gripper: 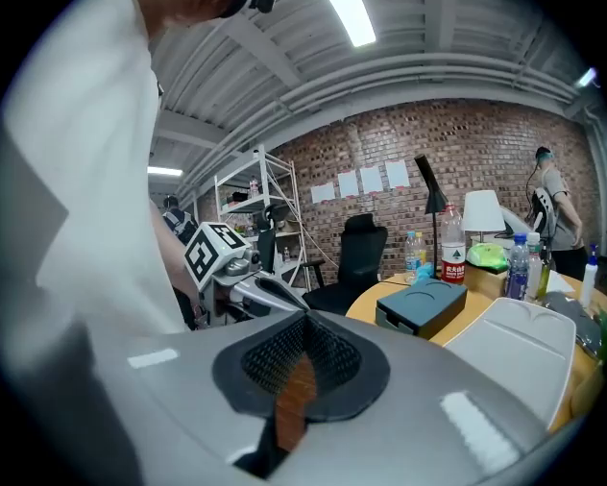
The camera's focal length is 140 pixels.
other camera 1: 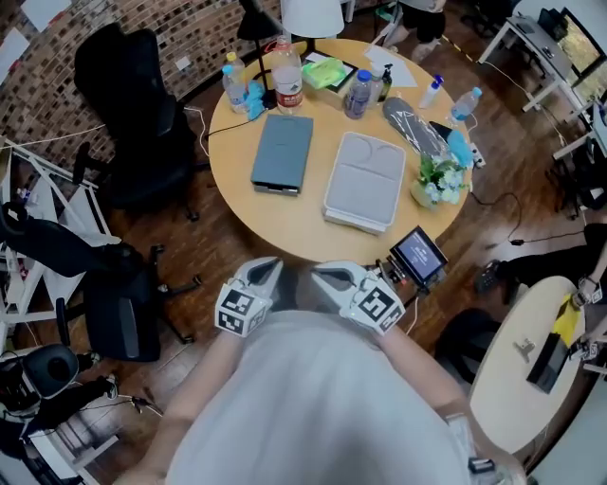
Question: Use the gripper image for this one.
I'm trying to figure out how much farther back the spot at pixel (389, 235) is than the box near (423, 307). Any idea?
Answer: ~115 centimeters

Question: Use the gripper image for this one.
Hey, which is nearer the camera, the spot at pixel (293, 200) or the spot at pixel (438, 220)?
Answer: The spot at pixel (438, 220)

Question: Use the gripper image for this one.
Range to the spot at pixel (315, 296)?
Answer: ~119 centimeters

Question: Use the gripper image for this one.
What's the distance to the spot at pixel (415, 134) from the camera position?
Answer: ~107 centimeters

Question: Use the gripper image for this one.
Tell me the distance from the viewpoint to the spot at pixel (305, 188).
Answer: ~183 centimeters

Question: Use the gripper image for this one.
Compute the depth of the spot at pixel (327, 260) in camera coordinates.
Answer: ~185 centimeters

